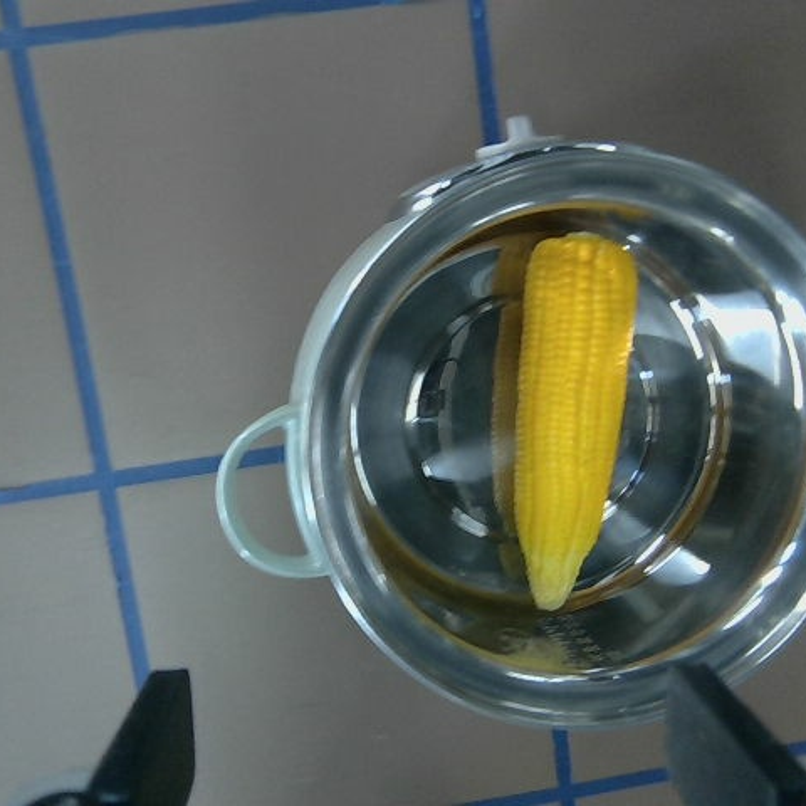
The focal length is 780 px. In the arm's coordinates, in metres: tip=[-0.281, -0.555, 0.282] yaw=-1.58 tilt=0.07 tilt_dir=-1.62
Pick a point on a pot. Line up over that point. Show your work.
Pot: at (736, 504)
Spot straight below the gripper: (364, 504)
Gap right in the image ≈ 0.184 m
Gap up in the image ≈ -0.016 m
Image right, in the arm's axes = (cos(yaw), sin(yaw)) = (cos(-1.58), sin(-1.58)) = (-0.009, -1.000)
Image up, in the arm's axes = (-sin(yaw), cos(yaw)) = (1.000, -0.009)
Move = gap right × image right + gap up × image up = 0.184 × (-0.009, -1.000) + (-0.016) × (1.000, -0.009) = (-0.018, -0.184) m
New position = tip + move = (-0.281, -0.555) + (-0.018, -0.184) = (-0.299, -0.739) m
Distance to move = √((-0.018)² + (-0.184)²) = 0.185 m
Lined up before the move (within 0.02 m)? 0.185 ≥ 0.02, so no
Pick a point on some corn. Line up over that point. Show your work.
Corn: at (580, 298)
Spot straight below the gripper: (364, 504)
Gap right in the image ≈ 0.099 m
Gap up in the image ≈ 0.084 m
Image right, in the arm's axes = (cos(yaw), sin(yaw)) = (cos(-1.58), sin(-1.58)) = (-0.009, -1.000)
Image up, in the arm's axes = (-sin(yaw), cos(yaw)) = (1.000, -0.009)
Move = gap right × image right + gap up × image up = 0.099 × (-0.009, -1.000) + 0.084 × (1.000, -0.009) = (0.083, -0.100) m
New position = tip + move = (-0.281, -0.555) + (0.083, -0.100) = (-0.198, -0.655) m
Distance to move = √(0.083² + (-0.100)²) = 0.130 m
Lined up before the move (within 0.02 m)? 0.130 ≥ 0.02, so no
